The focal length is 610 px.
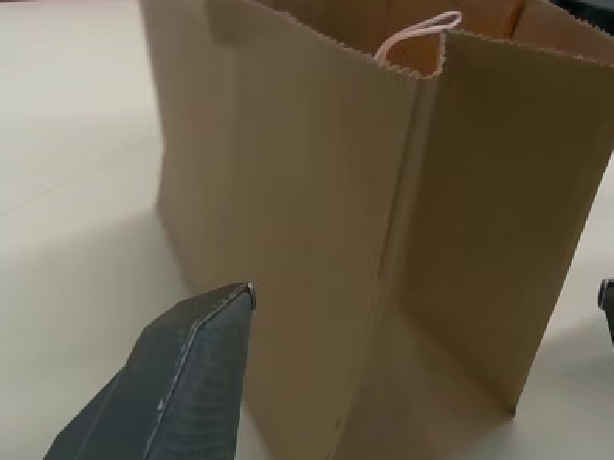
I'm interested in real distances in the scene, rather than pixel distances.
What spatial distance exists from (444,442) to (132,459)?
0.207 meters

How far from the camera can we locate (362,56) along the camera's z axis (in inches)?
5.44

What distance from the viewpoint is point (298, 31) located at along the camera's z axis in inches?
6.18

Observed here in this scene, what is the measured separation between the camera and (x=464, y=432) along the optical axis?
0.248 m

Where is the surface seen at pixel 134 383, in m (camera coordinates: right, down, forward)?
(-0.019, 0.017, 0.069)

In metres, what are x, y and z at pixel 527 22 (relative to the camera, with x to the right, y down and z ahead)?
(0.076, -0.072, 0.206)

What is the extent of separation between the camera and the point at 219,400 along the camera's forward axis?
79 millimetres

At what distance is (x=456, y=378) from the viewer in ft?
0.800

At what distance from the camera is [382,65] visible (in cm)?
13.3

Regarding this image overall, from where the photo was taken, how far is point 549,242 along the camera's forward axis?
198 mm

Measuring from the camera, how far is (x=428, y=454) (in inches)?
9.36

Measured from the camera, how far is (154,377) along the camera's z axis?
69 millimetres

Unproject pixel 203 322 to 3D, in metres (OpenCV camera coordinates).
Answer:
(-0.013, 0.012, 0.081)
